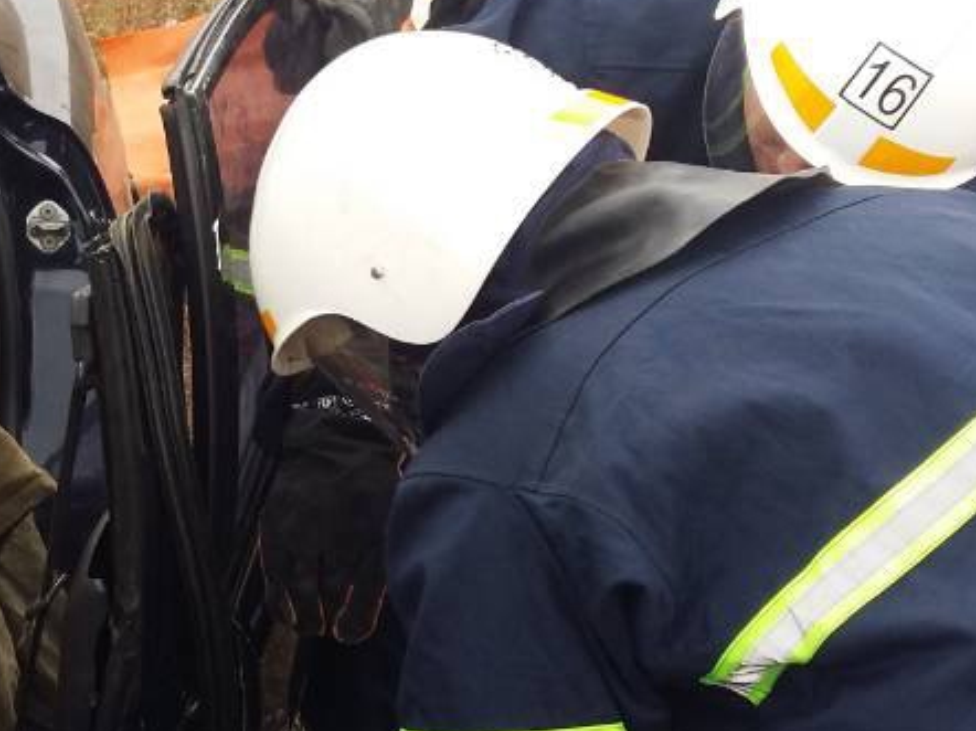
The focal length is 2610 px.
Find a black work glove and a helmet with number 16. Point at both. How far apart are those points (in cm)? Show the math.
Black work glove: at (330, 520), depth: about 193.2 cm
Helmet with number 16: at (908, 18), depth: about 209.7 cm
Gap in the image plane: about 61.7 cm
Depth gap = 209.7 - 193.2 = 16.5 cm
Straight-line distance = sqrt(gap in the image plane^2 + depth gap^2) = sqrt(61.7^2 + 16.5^2) = 63.9 cm
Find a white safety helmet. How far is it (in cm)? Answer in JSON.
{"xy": [411, 186], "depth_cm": 171.9}
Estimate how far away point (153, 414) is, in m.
1.627
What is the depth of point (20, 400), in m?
2.043
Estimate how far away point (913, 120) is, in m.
2.112
